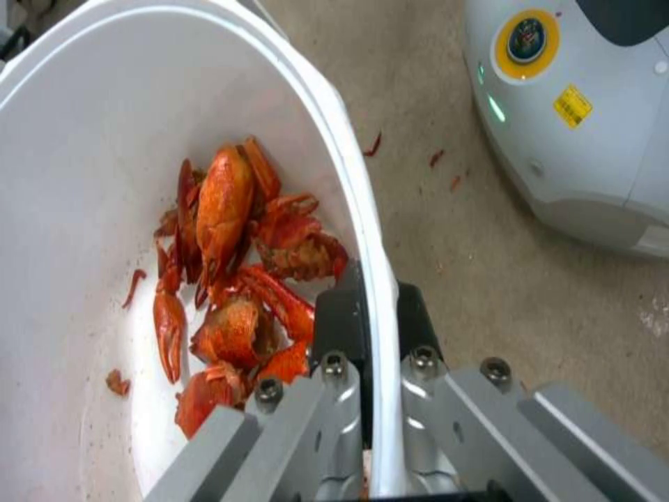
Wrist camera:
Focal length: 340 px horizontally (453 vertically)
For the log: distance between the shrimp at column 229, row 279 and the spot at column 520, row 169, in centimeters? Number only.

56.3

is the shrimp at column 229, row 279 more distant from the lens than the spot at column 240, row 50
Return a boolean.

true

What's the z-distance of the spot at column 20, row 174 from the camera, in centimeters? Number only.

16.3

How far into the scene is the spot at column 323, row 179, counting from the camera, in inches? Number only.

6.6

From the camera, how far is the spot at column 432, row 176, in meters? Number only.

0.818

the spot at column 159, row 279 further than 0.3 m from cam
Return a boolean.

false

